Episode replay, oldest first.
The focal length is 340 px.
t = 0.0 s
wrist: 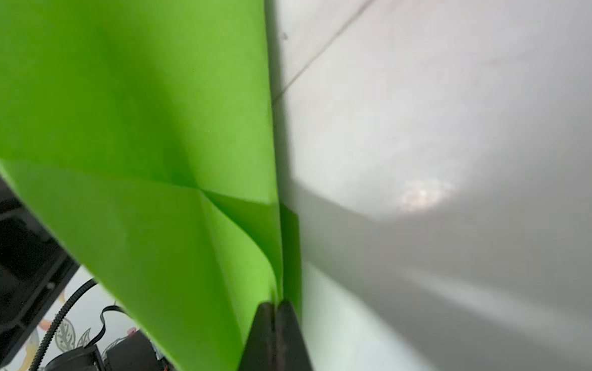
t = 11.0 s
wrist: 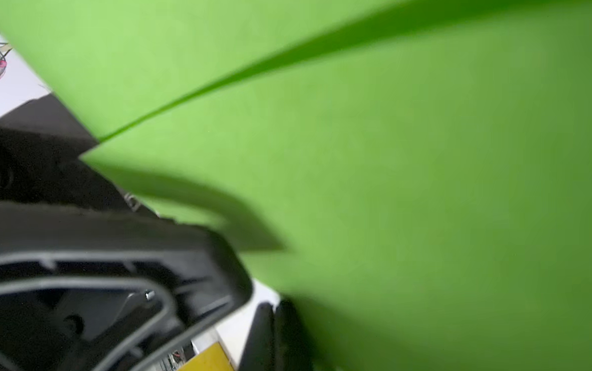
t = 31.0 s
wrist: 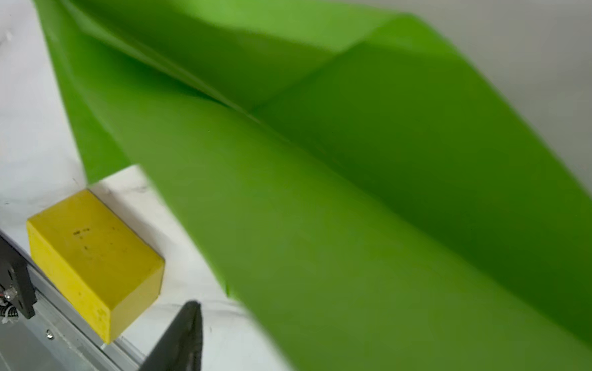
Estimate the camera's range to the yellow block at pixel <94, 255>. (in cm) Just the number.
15.0
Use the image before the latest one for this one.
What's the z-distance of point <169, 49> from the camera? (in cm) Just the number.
4.8
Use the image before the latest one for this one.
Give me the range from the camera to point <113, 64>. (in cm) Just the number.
5.5
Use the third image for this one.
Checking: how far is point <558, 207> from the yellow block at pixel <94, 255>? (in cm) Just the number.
16.3
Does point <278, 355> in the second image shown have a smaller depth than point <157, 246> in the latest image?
yep
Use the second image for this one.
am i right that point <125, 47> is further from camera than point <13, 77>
nope
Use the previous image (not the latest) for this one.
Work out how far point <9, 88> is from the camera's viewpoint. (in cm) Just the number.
50.6
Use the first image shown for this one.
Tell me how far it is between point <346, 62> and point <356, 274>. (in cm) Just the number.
5.5
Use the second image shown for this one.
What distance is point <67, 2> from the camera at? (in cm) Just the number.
4.8
